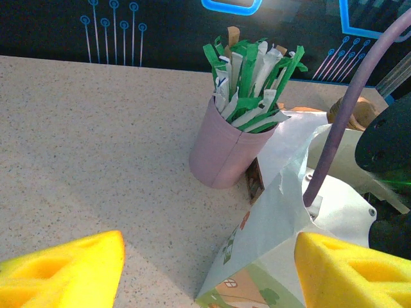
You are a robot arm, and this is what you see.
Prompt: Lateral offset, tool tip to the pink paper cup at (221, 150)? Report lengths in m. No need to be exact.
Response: 0.02 m right to line up with the pink paper cup at (221, 150).

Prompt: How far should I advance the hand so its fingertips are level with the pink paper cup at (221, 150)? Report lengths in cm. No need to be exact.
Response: 25 cm ahead.

